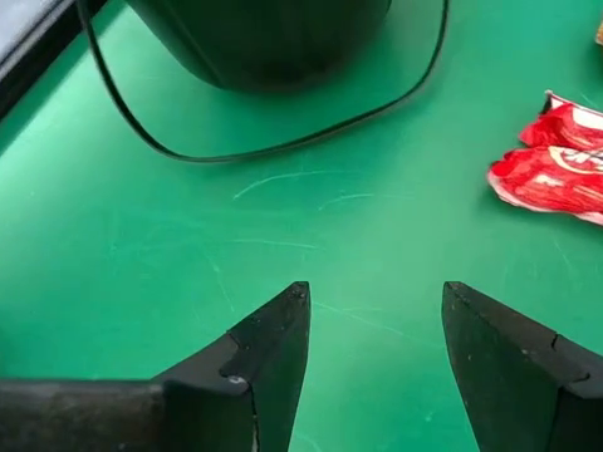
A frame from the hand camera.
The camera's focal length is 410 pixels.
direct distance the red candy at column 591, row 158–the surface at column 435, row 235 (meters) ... 0.082
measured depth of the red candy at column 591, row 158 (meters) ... 0.187
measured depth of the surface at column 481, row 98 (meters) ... 0.231
